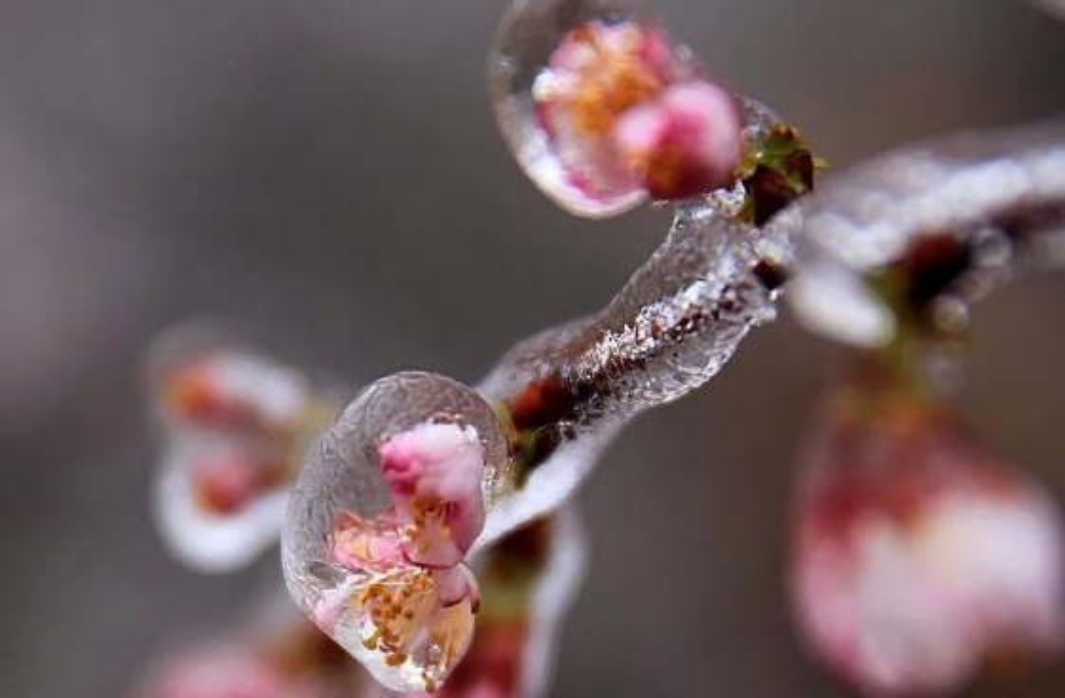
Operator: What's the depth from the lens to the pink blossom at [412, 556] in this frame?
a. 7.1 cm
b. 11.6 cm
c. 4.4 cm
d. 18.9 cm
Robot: b.
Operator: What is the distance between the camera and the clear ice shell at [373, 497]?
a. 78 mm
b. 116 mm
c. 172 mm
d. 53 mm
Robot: b.
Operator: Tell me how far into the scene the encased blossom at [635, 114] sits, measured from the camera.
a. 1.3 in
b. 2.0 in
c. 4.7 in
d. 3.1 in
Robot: c.
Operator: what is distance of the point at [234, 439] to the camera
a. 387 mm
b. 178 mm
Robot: b.
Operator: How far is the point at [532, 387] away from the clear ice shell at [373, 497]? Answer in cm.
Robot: 1.2 cm.
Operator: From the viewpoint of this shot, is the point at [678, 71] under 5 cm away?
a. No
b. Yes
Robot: a.
